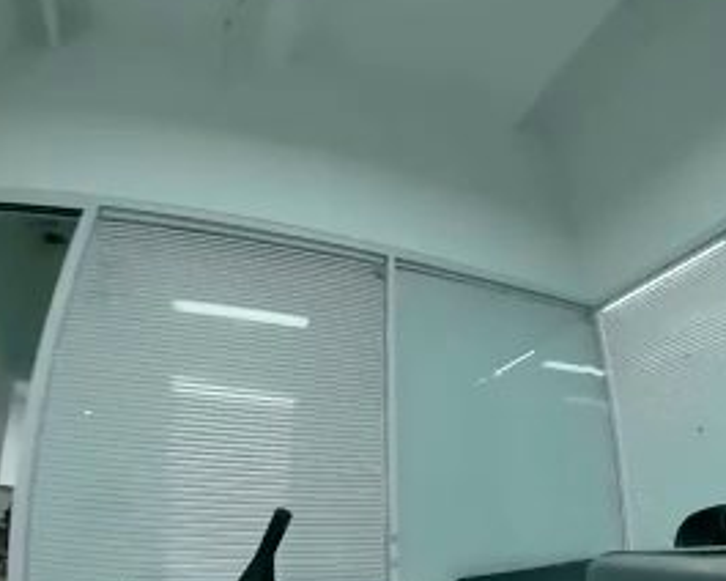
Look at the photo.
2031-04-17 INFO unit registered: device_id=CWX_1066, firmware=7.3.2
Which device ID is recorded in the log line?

CWX_1066

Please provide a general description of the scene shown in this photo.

The photo shows the upper part of an indoor room, seen from a low, tilted viewpoint, with pale walls and framed glass panels, some covered by horizontal blinds. Bright streaks of light are reflected in the glass. Some dark objects are partly visible along the bottom edge.

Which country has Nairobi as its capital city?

Nairobi is the capital city of Kenya.

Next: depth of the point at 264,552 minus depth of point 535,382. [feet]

-3.0 ft

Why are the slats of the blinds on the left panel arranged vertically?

They are not; the slats are horizontal.

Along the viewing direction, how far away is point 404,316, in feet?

5.7 ft

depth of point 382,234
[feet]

6.3 ft

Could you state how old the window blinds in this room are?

The photo cannot show their age.

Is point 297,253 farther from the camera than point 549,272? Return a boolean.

false

